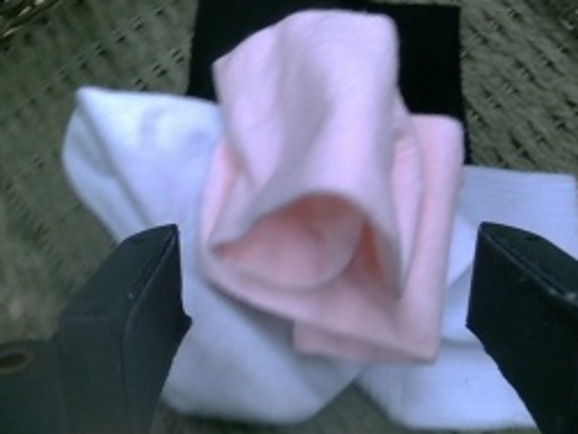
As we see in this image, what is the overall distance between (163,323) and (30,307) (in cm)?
9.4

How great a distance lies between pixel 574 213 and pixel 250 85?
0.134m

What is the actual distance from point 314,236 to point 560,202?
10.6 cm

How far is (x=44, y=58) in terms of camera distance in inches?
9.16

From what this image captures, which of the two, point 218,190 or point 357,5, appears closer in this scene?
point 218,190

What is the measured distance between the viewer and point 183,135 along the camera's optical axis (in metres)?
0.193

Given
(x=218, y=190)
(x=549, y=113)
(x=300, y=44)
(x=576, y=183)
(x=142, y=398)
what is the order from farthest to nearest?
(x=549, y=113) → (x=576, y=183) → (x=218, y=190) → (x=300, y=44) → (x=142, y=398)

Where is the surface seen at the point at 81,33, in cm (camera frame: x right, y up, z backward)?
(-9.9, 8.7, -23.5)

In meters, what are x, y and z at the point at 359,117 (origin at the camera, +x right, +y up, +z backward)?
(0.019, 0.027, -0.137)

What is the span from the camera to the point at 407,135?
0.546ft

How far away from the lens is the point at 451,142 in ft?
0.557

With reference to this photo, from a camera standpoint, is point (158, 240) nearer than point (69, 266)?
Yes

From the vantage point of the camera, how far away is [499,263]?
3.57 inches

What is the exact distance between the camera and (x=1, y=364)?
0.066 m

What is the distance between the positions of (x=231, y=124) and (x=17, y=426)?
0.429 feet

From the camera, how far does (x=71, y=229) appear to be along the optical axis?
0.700ft

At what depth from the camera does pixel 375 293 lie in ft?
0.525
